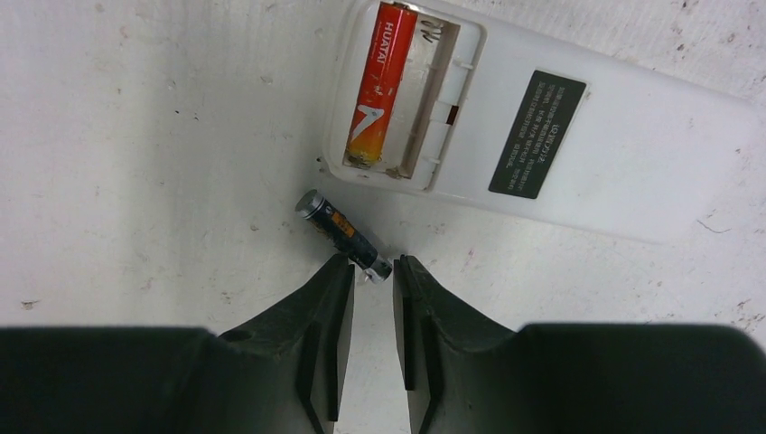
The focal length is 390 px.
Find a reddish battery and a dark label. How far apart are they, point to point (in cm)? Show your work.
Reddish battery: pixel (397, 18), depth ≈ 10.0 cm
Dark label: pixel (554, 92), depth ≈ 11.0 cm
Gap in the image plane ≈ 4.7 cm
Depth gap = 11.0 - 10.0 = 1.0 cm
Distance = √(gap in the image plane² + depth gap²) = √(4.7² + 1.0²) = 4.8 cm
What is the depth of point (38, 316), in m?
0.15
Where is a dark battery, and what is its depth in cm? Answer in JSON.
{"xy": [314, 208], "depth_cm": 13.1}
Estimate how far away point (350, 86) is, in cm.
10.7
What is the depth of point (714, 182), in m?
0.13
